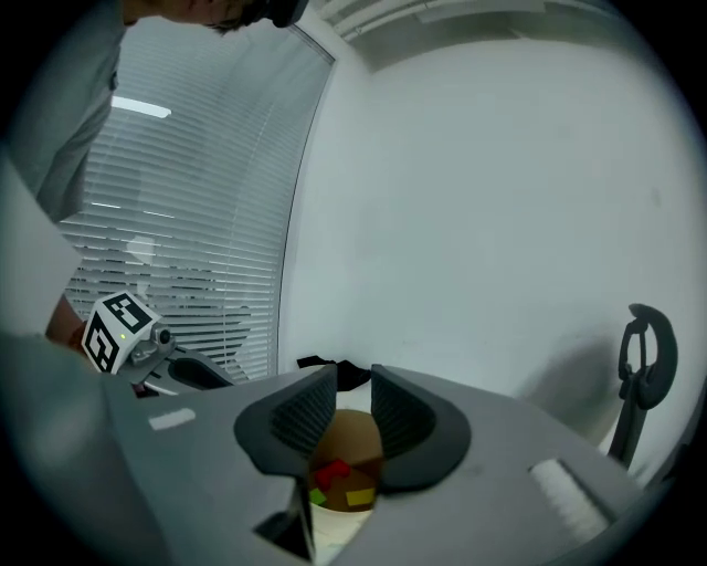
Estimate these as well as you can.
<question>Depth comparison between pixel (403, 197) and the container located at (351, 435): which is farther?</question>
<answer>Pixel (403, 197).</answer>
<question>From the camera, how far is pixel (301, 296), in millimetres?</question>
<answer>537 mm.</answer>
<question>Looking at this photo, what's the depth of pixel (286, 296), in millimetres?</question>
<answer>495 mm.</answer>
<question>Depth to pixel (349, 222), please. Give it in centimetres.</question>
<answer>68.6 cm.</answer>
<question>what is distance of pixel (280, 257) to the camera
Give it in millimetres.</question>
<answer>488 mm.</answer>
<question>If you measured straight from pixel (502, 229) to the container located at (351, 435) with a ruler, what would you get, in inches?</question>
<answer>24.7 in.</answer>
